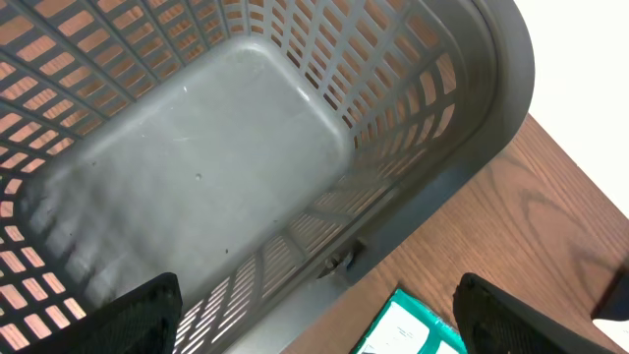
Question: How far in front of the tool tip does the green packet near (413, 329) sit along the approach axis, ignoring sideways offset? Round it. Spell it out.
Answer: Twenty-one centimetres.

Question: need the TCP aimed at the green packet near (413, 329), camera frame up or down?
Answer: Down.

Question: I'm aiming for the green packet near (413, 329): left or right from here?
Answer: Right.

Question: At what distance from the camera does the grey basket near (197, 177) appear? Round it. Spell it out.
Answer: Forty centimetres.

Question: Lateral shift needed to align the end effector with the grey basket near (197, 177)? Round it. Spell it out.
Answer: Left by fifteen centimetres.

